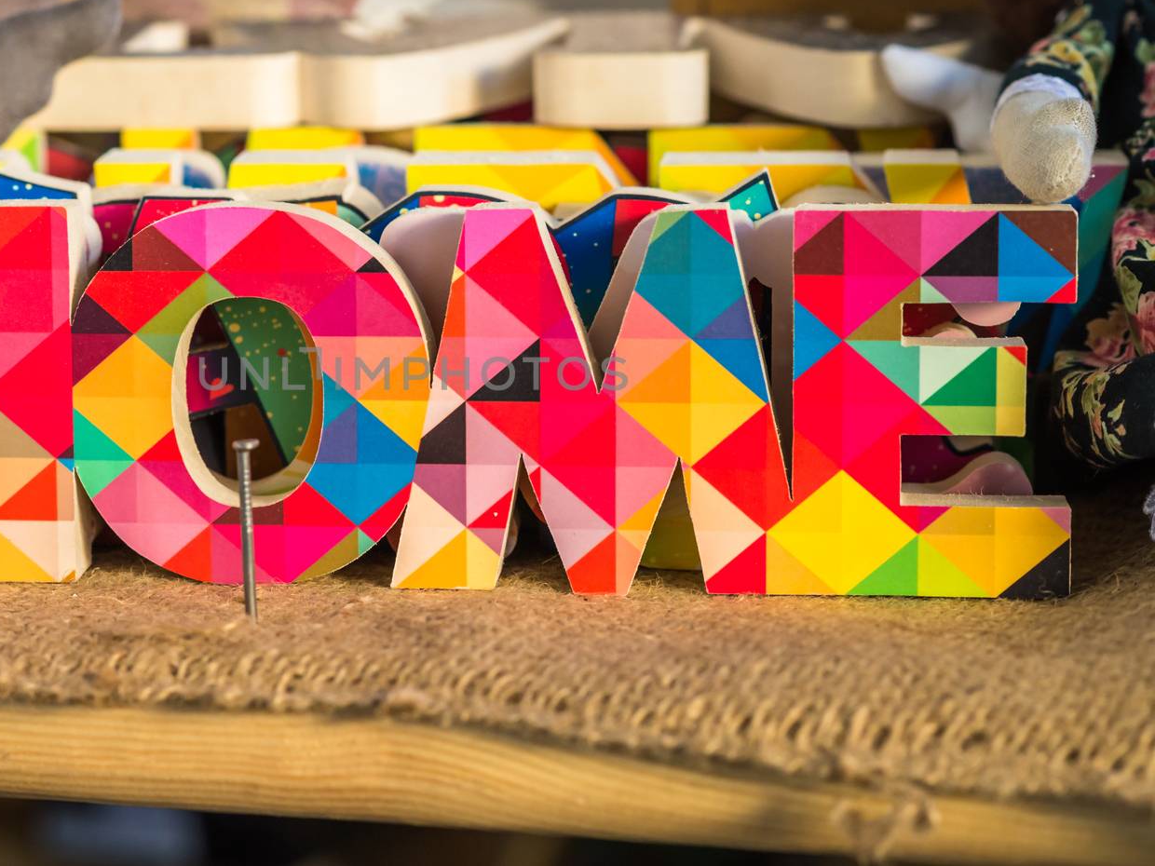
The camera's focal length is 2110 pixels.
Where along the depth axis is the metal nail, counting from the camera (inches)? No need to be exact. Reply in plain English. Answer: 22 in or so.
